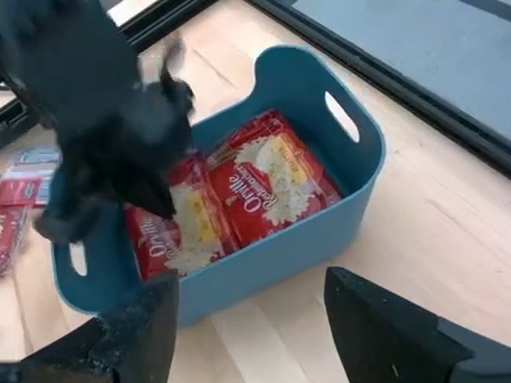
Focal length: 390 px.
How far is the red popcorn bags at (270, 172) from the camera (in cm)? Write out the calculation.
Physical size: about 10.0 cm
Edge pixels: (219, 198), (312, 152)
Size in the image = sqrt((312 - 219)^2 + (198 - 152)^2) = 104 px
Distance from the camera = focal length * physical size / size in the image = 390 * 10.0 / 104 = 37.5 cm
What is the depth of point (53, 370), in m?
0.041
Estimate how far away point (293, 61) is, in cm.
35.3
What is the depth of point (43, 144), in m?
0.585
